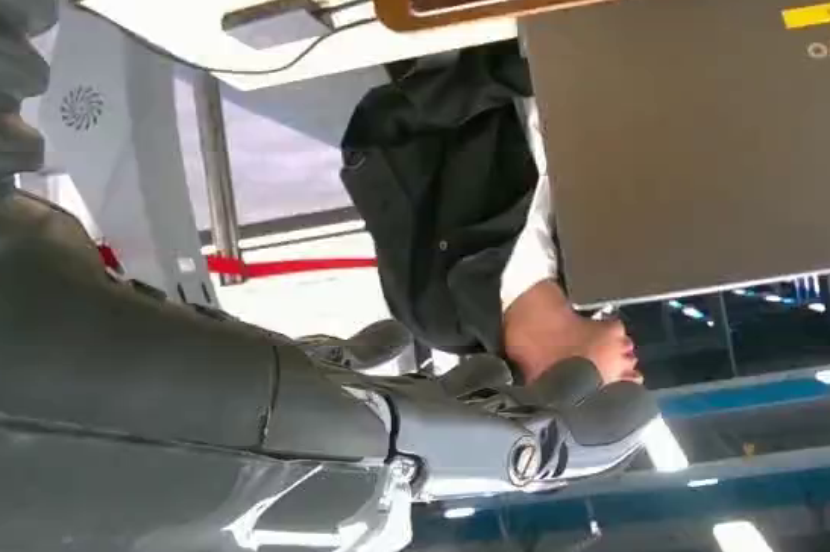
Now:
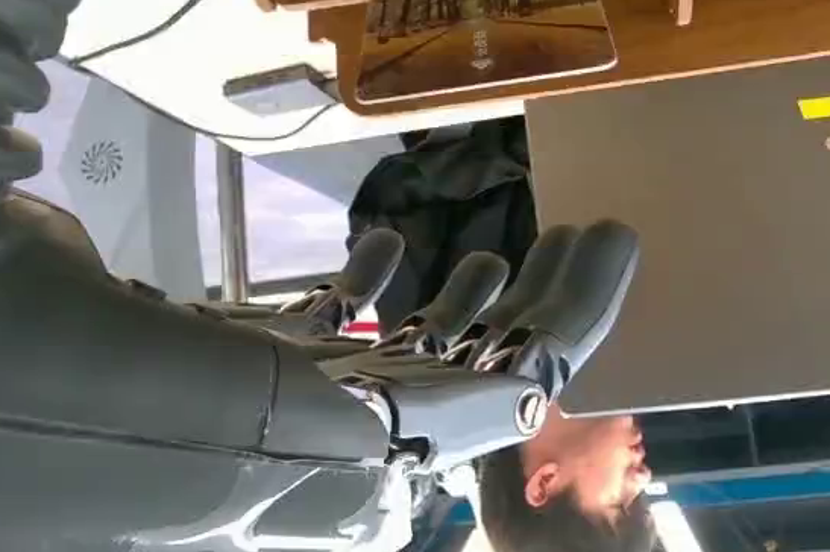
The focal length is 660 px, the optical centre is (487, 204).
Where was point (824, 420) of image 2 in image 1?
[799, 332]
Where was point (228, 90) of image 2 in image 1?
[226, 23]
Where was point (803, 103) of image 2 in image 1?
[787, 13]
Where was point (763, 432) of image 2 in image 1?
[741, 347]
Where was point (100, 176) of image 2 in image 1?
[81, 122]
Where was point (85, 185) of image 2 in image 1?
[66, 133]
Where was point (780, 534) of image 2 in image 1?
[758, 438]
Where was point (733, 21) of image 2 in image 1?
out of view
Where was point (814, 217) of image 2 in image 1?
[797, 119]
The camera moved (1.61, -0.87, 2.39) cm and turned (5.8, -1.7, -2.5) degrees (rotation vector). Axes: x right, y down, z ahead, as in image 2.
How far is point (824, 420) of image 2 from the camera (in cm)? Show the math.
Match in image 1: (799, 332)
Lens distortion: small
Without the rotation = (799, 332) rotated by (-5.8, 1.7, 2.5) degrees = (824, 420)
Parallax in x = 824 - 824 = 0 px, too small to triangulate
Depth ≈ 538.0 cm
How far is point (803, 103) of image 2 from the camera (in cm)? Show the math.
Match in image 1: (787, 13)
Lens distortion: small
Without the rotation = (787, 13) rotated by (-5.8, 1.7, 2.5) degrees = (810, 95)
Parallax in y = 95 - 103 = -8 px, too small to triangulate
Depth ≈ 34.3 cm
